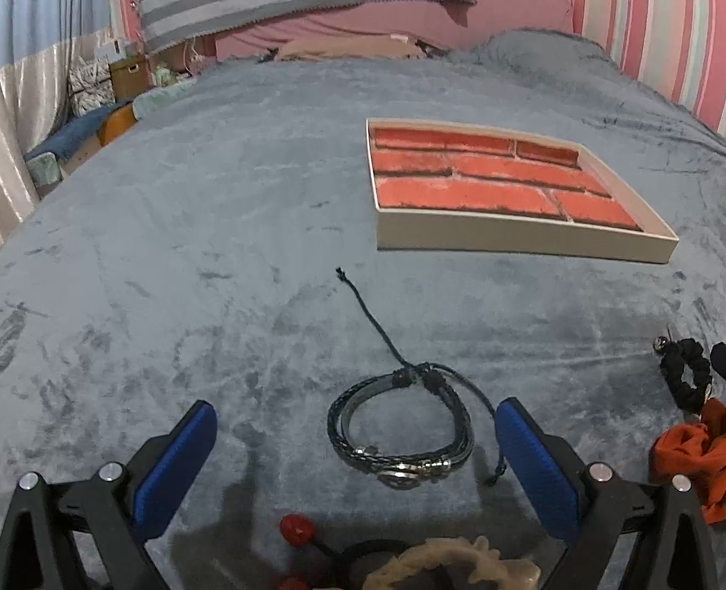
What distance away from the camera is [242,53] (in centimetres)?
137.3

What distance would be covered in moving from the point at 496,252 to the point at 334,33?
1707 mm

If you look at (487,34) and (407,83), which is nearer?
(407,83)

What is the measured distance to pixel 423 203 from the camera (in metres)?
0.309

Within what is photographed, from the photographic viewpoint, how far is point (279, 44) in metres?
1.362

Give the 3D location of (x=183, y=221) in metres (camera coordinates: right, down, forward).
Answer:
(-0.177, -0.073, 0.297)

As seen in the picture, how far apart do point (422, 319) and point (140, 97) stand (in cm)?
194.6

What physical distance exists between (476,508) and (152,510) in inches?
5.22

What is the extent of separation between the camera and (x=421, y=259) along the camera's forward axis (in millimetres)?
250

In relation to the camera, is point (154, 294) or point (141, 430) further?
point (154, 294)

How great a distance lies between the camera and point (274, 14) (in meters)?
1.229

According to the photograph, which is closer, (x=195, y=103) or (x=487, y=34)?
(x=195, y=103)

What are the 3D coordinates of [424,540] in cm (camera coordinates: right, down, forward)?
(2.8, 10.7, 11.8)

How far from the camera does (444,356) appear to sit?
189 mm

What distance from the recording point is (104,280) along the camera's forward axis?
0.237 meters

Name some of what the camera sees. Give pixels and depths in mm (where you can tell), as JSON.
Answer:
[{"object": "shallow cream tray", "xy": [518, 237], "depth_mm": 247}, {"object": "red-bead hair tie", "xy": [297, 529]}, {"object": "dark braided cord bracelet", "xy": [400, 438]}]

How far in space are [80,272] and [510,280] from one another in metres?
0.384

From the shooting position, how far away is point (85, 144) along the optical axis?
112.5 centimetres
